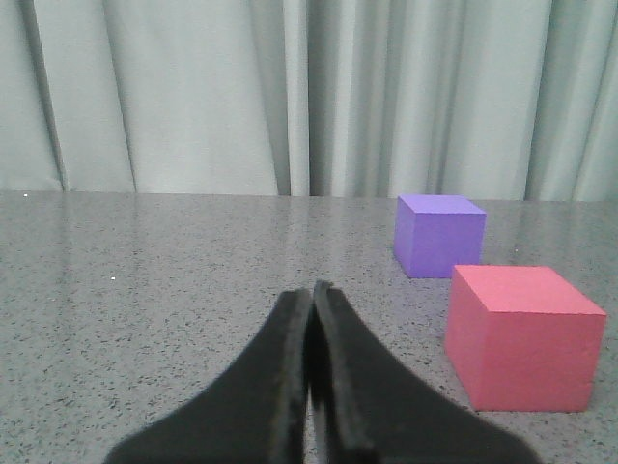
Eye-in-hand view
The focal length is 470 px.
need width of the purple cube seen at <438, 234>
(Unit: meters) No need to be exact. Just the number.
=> 0.08
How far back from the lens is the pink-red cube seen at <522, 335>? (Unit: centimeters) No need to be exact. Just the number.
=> 24
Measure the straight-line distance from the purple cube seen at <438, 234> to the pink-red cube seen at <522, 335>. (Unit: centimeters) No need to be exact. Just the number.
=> 17
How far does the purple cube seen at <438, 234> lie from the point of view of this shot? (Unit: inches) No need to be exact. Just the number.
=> 16
